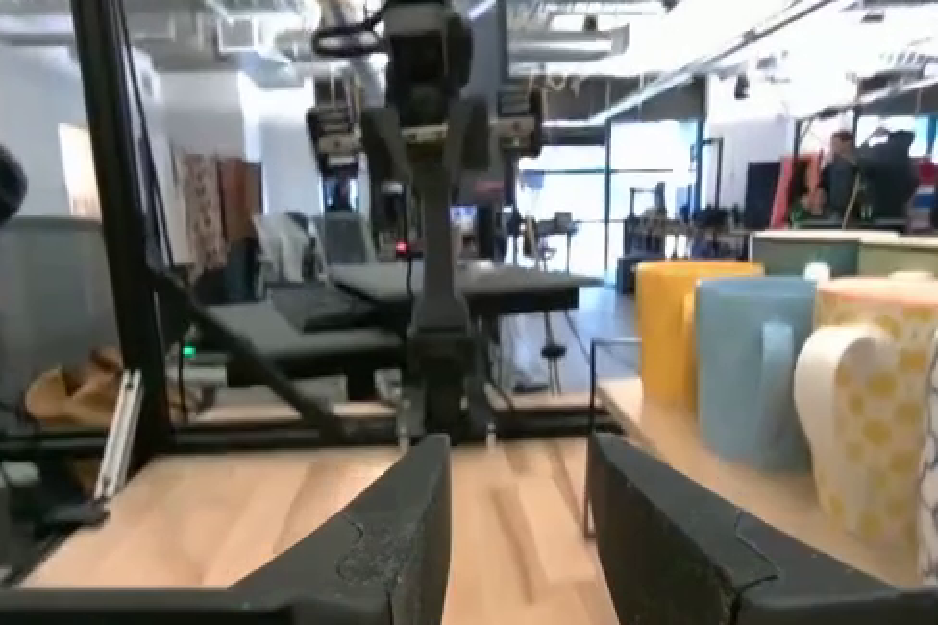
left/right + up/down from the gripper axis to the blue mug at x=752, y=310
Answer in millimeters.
Right 136 millimeters / down 36 millimeters

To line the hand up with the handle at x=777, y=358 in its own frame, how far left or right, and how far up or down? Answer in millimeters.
Right 140 millimeters / down 53 millimeters

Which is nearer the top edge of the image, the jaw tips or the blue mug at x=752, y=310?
The blue mug at x=752, y=310

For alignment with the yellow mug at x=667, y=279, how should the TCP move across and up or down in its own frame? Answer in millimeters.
Right 130 millimeters / down 50 millimeters

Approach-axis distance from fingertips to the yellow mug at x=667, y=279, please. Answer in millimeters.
331 millimeters

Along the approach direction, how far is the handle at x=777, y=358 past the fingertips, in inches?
7.3 inches

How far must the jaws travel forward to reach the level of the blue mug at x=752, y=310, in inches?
8.3 inches

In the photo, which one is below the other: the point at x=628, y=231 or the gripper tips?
The gripper tips

